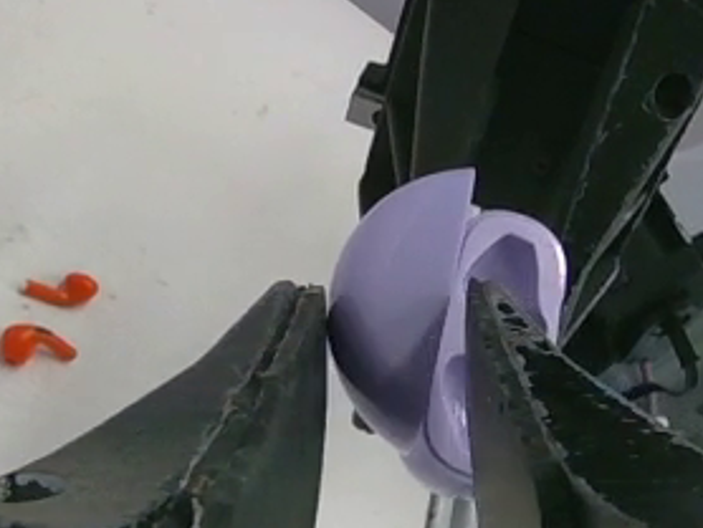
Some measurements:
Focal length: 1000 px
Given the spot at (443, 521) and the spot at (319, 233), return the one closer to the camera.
The spot at (443, 521)
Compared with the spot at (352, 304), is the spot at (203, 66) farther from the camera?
Yes
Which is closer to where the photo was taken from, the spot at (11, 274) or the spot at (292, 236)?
The spot at (11, 274)
